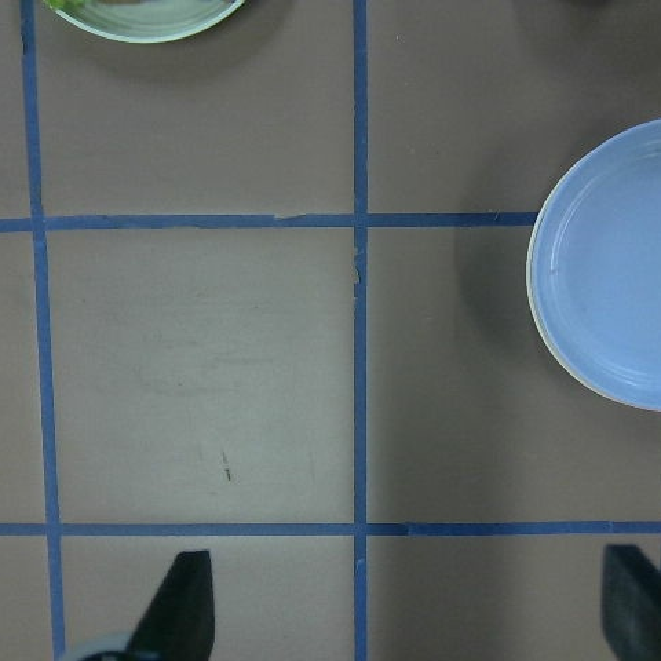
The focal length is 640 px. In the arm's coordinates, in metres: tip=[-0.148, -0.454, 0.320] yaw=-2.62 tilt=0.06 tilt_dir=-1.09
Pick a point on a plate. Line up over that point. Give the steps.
Plate: at (660, 269)
Spot straight below the gripper: (372, 383)
Offset right in the image ≈ 0.215 m
Offset up in the image ≈ 0.082 m
Image right, in the arm's axes = (cos(yaw), sin(yaw)) = (cos(-2.62), sin(-2.62)) = (-0.867, -0.498)
Image up, in the arm's axes = (-sin(yaw), cos(yaw)) = (0.498, -0.867)
Move = offset right · image right + offset up · image up = 0.215 · (-0.867, -0.498) + 0.082 · (0.498, -0.867) = (-0.146, -0.178) m
New position = tip + move = (-0.148, -0.454) + (-0.146, -0.178) = (-0.294, -0.632) m
Length of the move = √((-0.146)² + (-0.178)²) = 0.230 m
Lined up already (within 0.02 m)? 0.230 ≥ 0.02, so no
